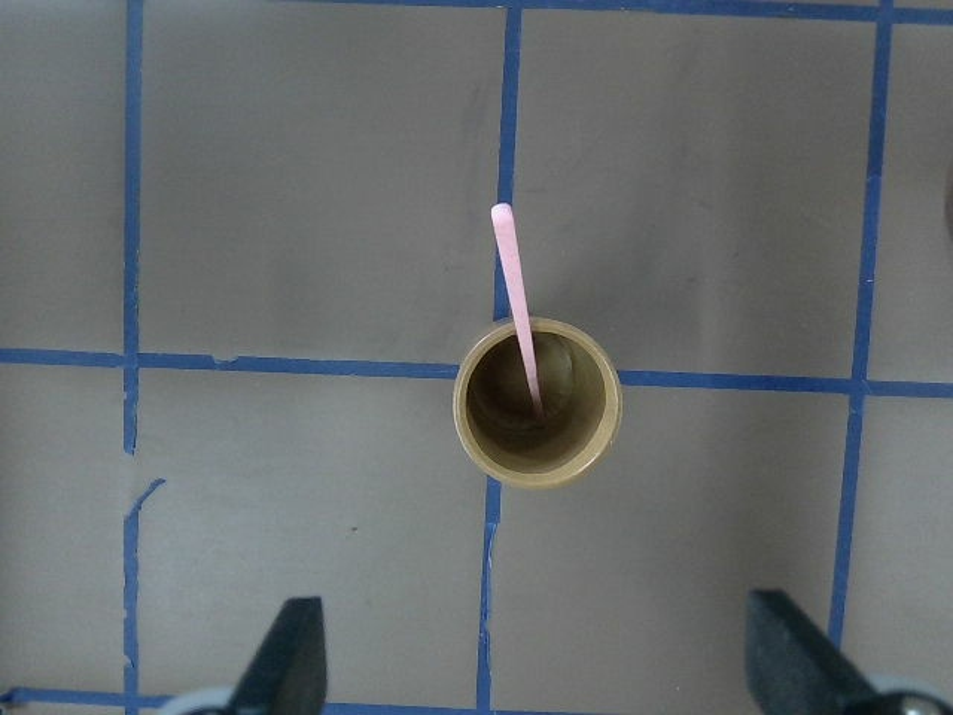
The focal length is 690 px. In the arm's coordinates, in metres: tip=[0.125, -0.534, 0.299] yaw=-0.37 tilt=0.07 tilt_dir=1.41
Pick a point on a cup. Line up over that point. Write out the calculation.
Cup: at (521, 450)
Going straight down, the gripper lands at: (511, 469)
Gap right in the picture ≈ 0.008 m
Gap up in the picture ≈ 0.000 m
Picture right, in the arm's axes = (cos(yaw), sin(yaw)) = (cos(-0.37), sin(-0.37)) = (0.932, -0.362)
Picture up, in the arm's axes = (-sin(yaw), cos(yaw)) = (0.362, 0.932)
Move = gap right · picture right + gap up · picture up = 0.008 · (0.932, -0.362) + 0.000 · (0.362, 0.932) = (0.007, -0.003) m
Target = tip + move = (0.125, -0.534) + (0.007, -0.003) = (0.132, -0.537) m
Distance to move = √(0.007² + (-0.003)²) = 0.008 m
Lined up already (within 0.02 m)? 0.008 < 0.02, so yes
